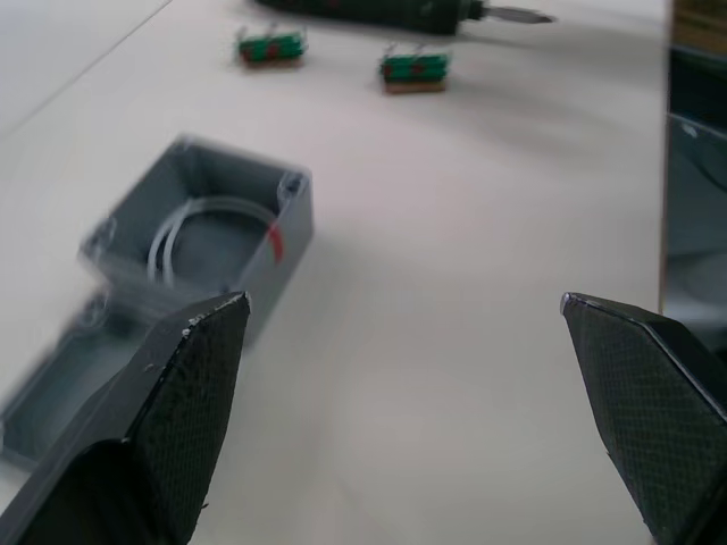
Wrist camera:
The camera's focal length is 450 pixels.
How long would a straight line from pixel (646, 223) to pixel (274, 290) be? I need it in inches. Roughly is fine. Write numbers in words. Eight inches.
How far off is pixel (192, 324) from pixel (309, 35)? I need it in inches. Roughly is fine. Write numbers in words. Thirteen inches.
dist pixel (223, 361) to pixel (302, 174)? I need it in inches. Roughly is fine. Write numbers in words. Five inches.
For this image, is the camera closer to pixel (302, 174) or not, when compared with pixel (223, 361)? Nope.
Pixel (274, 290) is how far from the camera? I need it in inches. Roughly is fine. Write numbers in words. Eight inches.
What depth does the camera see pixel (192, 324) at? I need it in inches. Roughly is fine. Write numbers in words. Three inches.
